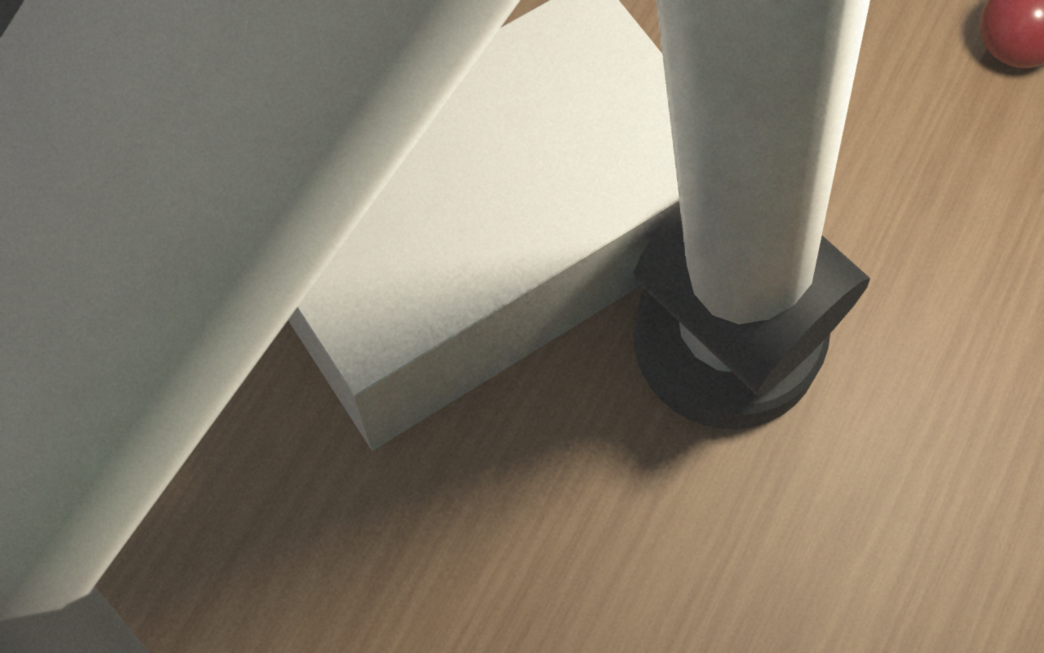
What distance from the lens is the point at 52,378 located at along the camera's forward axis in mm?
214

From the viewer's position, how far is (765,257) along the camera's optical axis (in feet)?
1.93

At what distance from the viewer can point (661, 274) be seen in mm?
723

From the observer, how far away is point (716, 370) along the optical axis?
0.78 meters

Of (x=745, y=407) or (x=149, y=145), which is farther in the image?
(x=745, y=407)

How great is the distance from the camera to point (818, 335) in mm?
735

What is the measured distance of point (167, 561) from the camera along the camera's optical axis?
77.5 centimetres

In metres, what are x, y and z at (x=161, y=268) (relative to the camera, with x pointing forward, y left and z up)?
(0.211, 0.054, 0.009)

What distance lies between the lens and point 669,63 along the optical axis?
0.44m

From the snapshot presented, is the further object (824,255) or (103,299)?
(824,255)

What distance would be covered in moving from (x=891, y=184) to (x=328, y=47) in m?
0.71

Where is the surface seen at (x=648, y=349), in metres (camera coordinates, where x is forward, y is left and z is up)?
(0.787, -0.071, -0.013)

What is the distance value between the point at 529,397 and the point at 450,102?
6.89 inches

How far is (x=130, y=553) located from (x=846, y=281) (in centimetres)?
41.5

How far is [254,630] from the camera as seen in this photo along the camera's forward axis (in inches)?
29.96

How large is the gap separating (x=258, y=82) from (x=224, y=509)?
61.4cm

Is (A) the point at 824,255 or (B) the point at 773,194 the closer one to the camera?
(B) the point at 773,194
